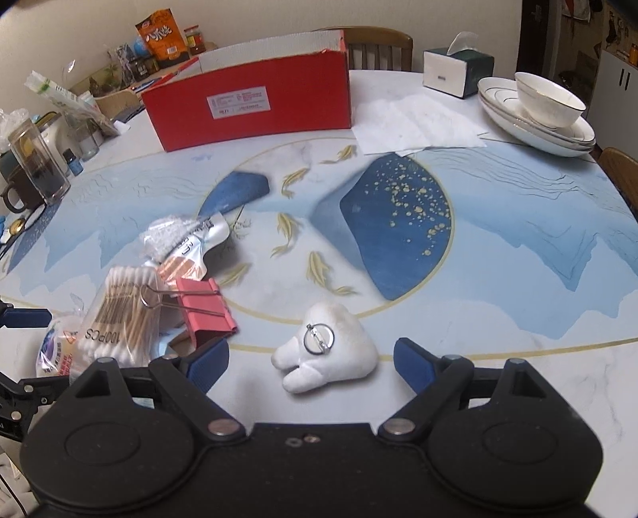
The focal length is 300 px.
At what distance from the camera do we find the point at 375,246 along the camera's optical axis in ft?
0.759

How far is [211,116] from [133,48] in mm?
1079

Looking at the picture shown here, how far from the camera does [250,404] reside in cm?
17.0

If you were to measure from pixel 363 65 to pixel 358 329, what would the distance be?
1202 millimetres

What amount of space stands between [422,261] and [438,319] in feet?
0.164

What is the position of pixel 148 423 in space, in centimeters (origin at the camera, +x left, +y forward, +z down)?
(3.6, 5.2, 3.3)

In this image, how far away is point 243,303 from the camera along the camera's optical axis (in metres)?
0.215

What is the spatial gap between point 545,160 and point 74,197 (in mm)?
735

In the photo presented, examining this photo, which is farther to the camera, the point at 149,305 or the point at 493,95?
the point at 493,95

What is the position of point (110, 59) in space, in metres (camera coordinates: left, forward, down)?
(0.753, 0.687, -0.788)

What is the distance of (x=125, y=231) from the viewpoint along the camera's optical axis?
0.954 ft

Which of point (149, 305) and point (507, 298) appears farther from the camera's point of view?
point (507, 298)

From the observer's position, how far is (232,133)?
14.38 inches

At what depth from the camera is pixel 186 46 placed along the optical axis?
833 millimetres

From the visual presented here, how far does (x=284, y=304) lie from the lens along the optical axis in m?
0.210

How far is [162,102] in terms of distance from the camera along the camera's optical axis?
0.316m

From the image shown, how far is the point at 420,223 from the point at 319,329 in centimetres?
13.7

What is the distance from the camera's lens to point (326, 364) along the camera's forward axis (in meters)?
0.158

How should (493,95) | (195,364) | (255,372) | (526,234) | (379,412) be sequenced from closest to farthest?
(195,364)
(379,412)
(255,372)
(526,234)
(493,95)

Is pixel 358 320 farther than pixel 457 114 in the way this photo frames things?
No

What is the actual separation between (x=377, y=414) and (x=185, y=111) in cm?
40.7

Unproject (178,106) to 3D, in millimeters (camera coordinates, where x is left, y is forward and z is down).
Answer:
(182, 325, -223)

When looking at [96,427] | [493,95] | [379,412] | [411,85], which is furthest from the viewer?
[411,85]
